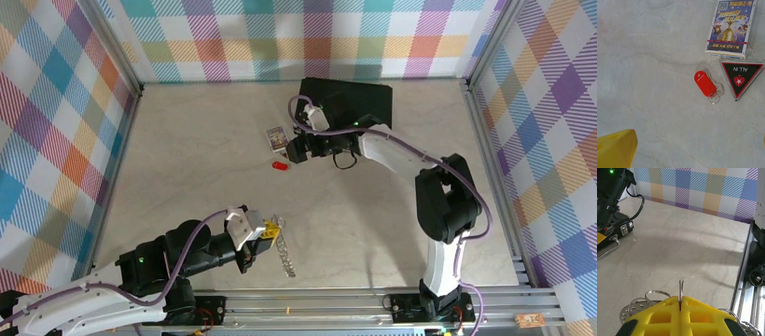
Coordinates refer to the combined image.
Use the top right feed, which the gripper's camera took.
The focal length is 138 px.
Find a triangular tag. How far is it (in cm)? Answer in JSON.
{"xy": [741, 77], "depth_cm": 19.6}
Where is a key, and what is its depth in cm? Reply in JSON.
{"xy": [704, 83], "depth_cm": 22.1}
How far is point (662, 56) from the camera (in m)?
0.271
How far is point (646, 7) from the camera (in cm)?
31.3
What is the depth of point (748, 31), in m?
0.191
